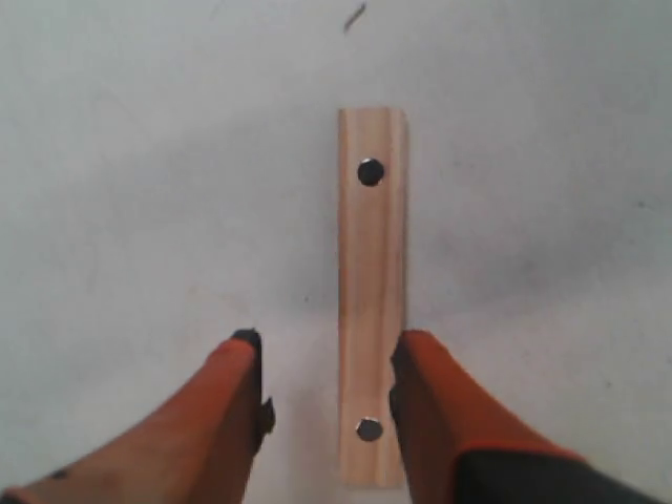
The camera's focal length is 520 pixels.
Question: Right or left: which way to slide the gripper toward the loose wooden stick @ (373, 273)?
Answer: Right

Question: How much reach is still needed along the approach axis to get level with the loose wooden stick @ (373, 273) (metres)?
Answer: Approximately 0.033 meters

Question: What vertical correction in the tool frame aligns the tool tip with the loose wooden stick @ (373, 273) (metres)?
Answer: Up by 0.008 meters

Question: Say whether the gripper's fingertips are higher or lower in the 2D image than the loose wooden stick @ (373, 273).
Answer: Lower

